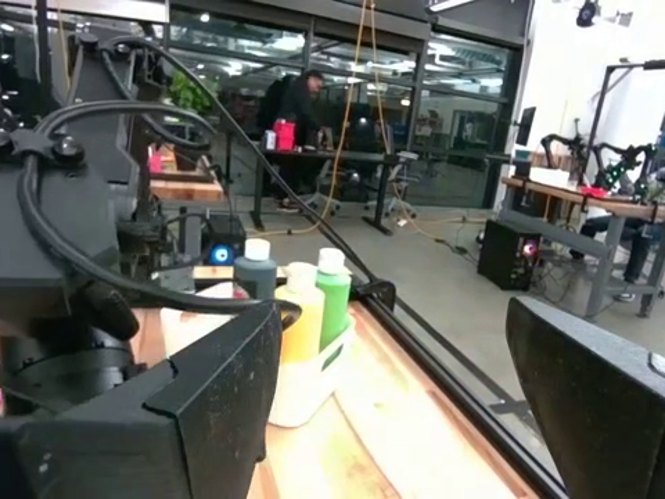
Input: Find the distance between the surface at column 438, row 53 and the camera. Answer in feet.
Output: The camera is 17.1 ft from the surface at column 438, row 53.
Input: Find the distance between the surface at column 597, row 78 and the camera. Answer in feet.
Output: The camera is 14.9 ft from the surface at column 597, row 78.
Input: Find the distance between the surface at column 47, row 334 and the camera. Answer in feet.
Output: The camera is 0.7 ft from the surface at column 47, row 334.
